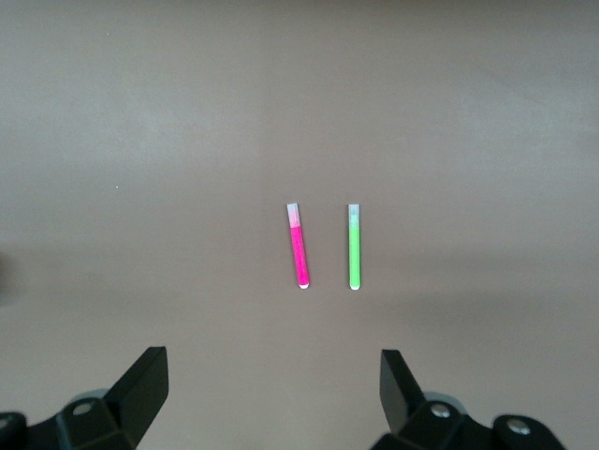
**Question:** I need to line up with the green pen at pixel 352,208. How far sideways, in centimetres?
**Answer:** Right 9.0 centimetres

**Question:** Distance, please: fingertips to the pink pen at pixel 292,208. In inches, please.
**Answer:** 15.6 inches

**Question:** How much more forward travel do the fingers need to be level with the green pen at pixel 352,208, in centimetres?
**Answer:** 38.9 centimetres

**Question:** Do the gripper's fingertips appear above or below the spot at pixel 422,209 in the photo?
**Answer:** Below

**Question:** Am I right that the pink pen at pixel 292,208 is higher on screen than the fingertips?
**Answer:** Yes

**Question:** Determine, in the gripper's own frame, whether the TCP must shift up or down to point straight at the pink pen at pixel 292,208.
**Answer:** Up

